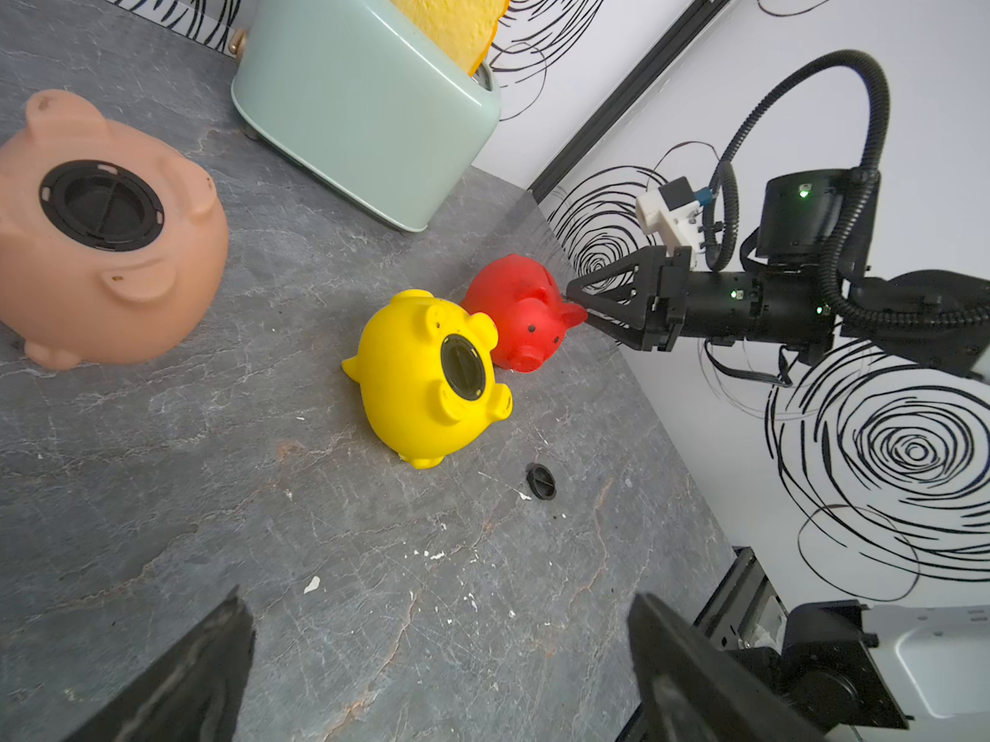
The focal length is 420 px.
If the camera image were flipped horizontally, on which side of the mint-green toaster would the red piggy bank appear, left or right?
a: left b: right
a

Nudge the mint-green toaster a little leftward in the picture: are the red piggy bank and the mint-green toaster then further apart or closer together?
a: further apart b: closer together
a

